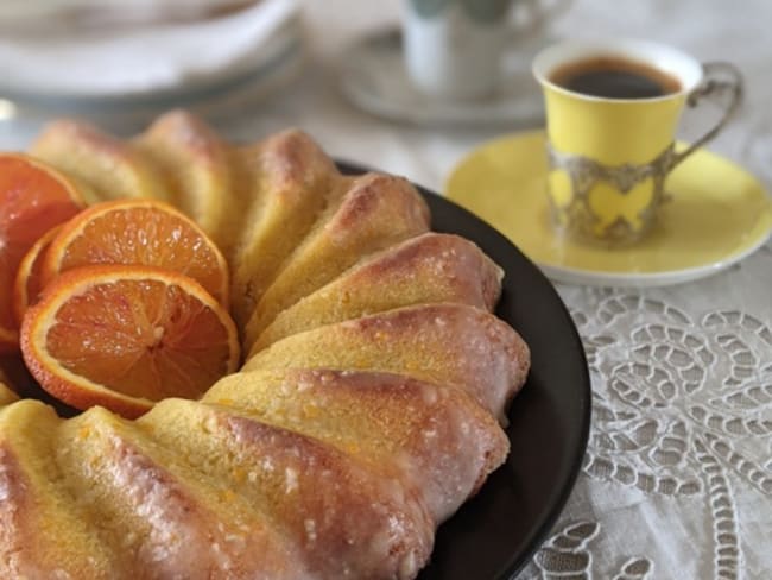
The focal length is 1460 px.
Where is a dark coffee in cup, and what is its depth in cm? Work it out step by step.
Pixel: (614, 79)
Edges: (551, 74), (679, 83)
Span in the image = sqrt((679 - 551)^2 + (83 - 74)^2) = 128 px
Actual span ≈ 4.5 cm
Distance from the camera = focal length * actual span / span in the image = 1460 * 4.5 / 128 = 51.3 cm
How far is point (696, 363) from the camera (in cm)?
46.2
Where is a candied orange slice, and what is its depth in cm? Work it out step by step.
Pixel: (126, 339)
Edges: (21, 336), (235, 339)
Span in the image = sqrt((235 - 21)^2 + (339 - 336)^2) = 214 px
Actual span ≈ 6.0 cm
Distance from the camera = focal length * actual span / span in the image = 1460 * 6.0 / 214 = 40.9 cm
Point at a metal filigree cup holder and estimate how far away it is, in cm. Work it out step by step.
Pixel: (630, 186)
Edges: (558, 233), (741, 81)
Span in the image = sqrt((741 - 558)^2 + (233 - 81)^2) = 238 px
Actual span ≈ 8.3 cm
Distance from the camera = focal length * actual span / span in the image = 1460 * 8.3 / 238 = 50.9 cm
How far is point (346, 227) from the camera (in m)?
0.433
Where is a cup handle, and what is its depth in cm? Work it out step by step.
Pixel: (712, 88)
Edges: (671, 168), (731, 63)
Span in the image = sqrt((731 - 671)^2 + (168 - 63)^2) = 121 px
Actual span ≈ 4.2 cm
Distance from the camera = focal length * actual span / span in the image = 1460 * 4.2 / 121 = 50.7 cm
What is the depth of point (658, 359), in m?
0.464
